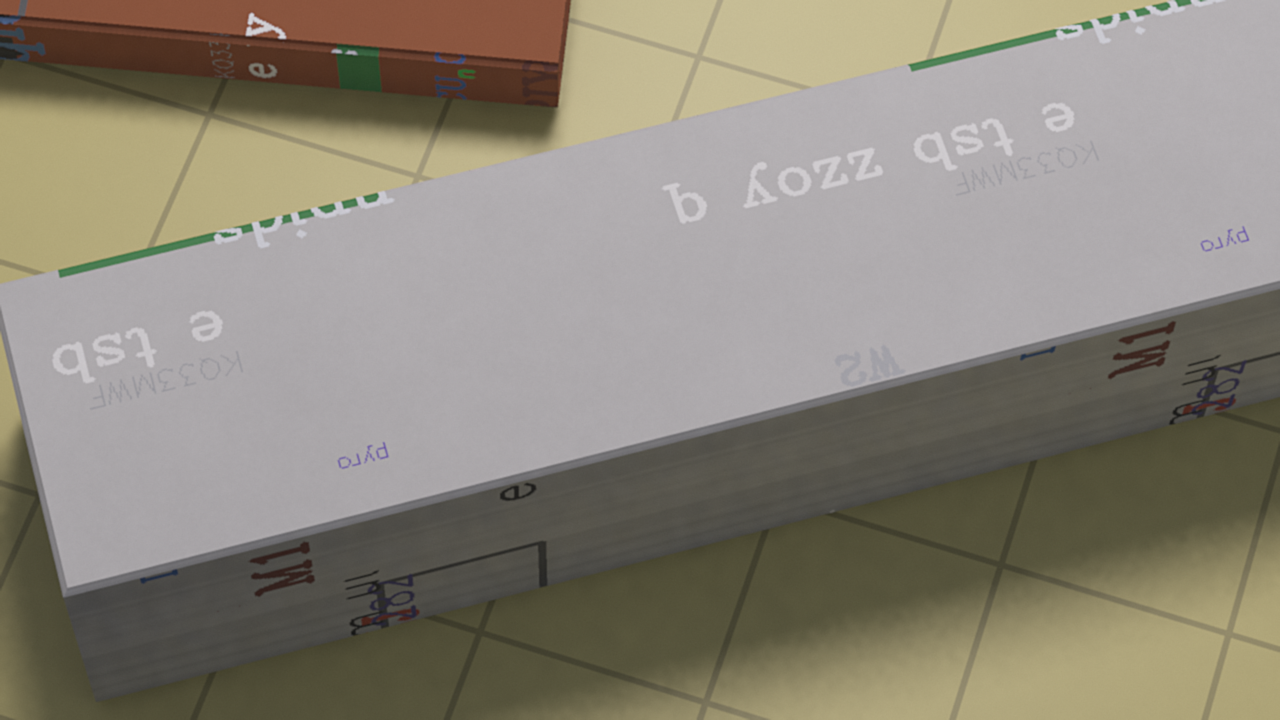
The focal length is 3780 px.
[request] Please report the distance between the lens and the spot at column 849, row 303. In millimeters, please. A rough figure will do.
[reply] 498 millimetres
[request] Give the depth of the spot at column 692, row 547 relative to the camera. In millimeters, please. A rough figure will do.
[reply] 521 millimetres
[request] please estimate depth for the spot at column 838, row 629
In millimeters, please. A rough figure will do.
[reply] 517 millimetres
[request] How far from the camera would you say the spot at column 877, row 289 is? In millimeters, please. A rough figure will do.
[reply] 499 millimetres
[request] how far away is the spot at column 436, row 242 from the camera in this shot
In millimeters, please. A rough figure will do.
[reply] 502 millimetres
